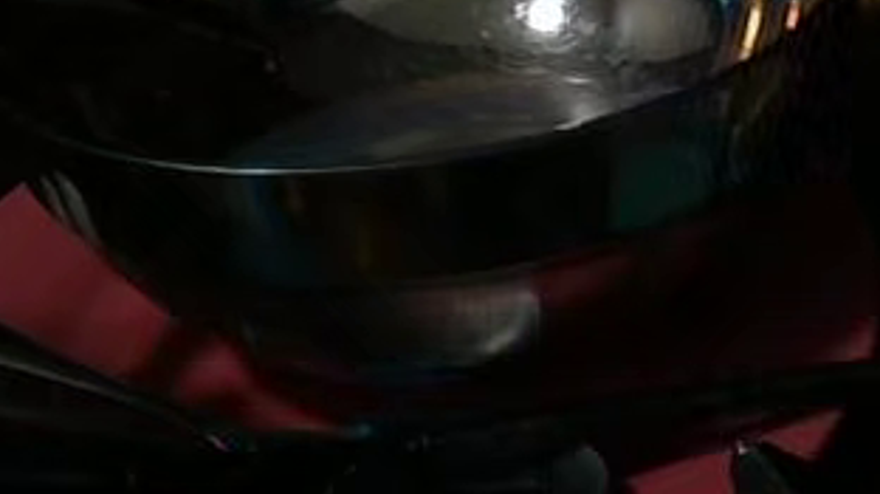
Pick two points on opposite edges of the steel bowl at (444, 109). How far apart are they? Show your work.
Real size ≈ 12.8 cm
Endpoints: (45, 160), (823, 62)
Apparent size = √((823 − 45)² + (160 − 62)²) = 784 px
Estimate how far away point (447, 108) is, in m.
0.27
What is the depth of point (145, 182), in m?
0.17
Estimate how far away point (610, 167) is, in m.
0.17
